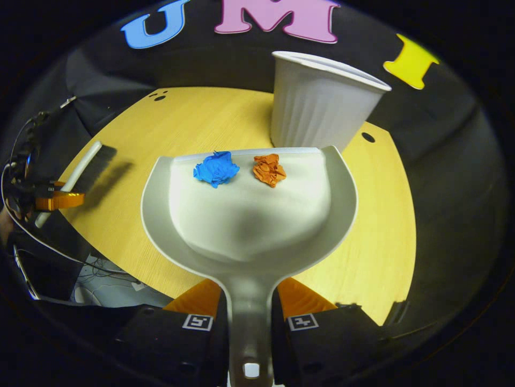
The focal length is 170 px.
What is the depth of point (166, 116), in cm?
43.0
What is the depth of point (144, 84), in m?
0.496
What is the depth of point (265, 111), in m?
0.419
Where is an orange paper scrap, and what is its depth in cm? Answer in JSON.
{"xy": [268, 171], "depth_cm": 16.9}
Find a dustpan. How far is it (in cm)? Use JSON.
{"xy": [244, 231], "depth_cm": 15.1}
